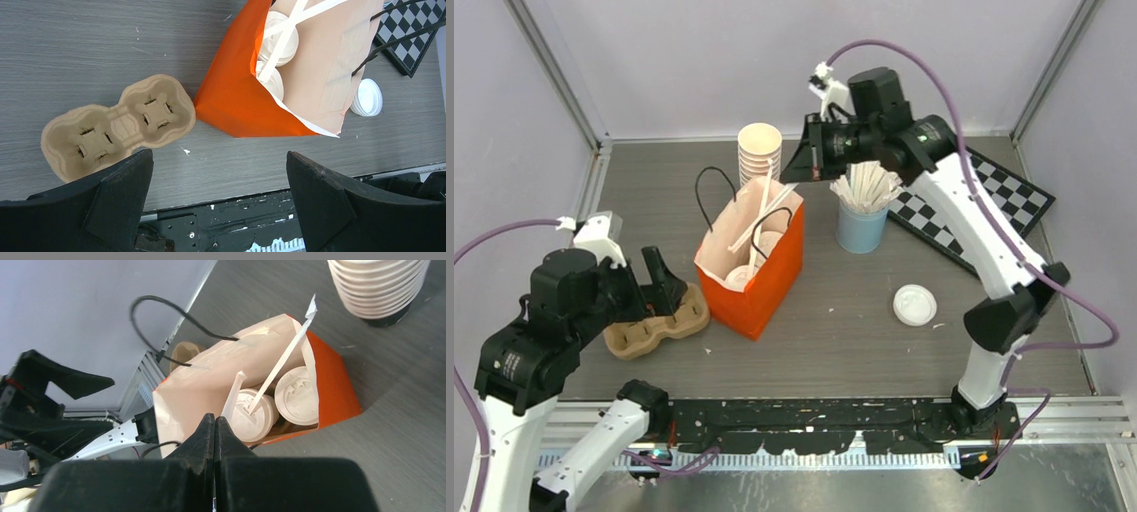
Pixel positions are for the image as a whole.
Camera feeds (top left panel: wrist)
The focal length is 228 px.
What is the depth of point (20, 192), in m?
0.35
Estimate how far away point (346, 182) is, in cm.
9.0
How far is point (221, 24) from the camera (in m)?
0.47
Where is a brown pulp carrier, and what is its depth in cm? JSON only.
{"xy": [118, 126], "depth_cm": 33.1}
